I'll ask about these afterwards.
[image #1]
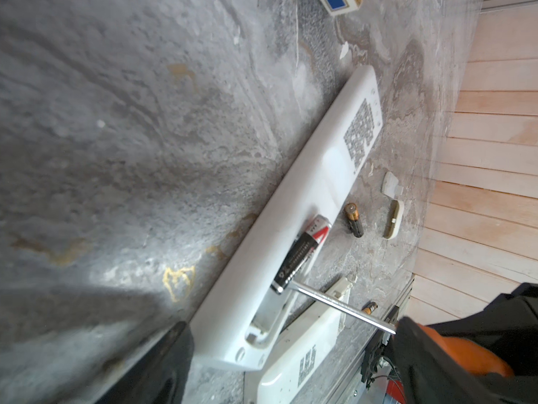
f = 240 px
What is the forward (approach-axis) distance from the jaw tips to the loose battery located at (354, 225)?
approximately 0.127 m
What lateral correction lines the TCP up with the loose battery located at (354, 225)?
right: 0.059 m
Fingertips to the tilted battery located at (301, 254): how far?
approximately 0.037 m
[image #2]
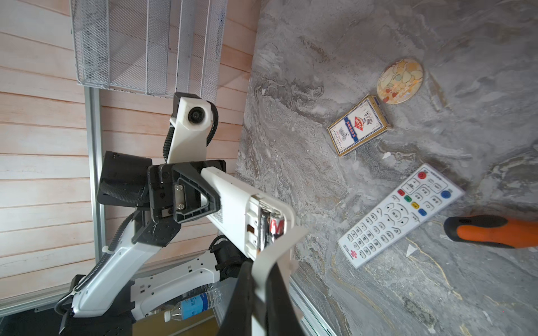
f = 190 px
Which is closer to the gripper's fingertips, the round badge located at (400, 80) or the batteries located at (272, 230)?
the batteries
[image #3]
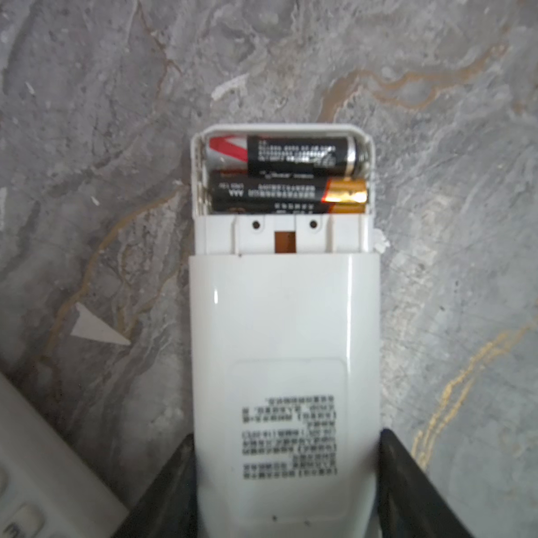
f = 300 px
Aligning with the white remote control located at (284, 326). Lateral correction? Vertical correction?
right: 0.000 m, up: 0.041 m
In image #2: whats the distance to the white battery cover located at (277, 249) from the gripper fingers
approximately 0.017 m
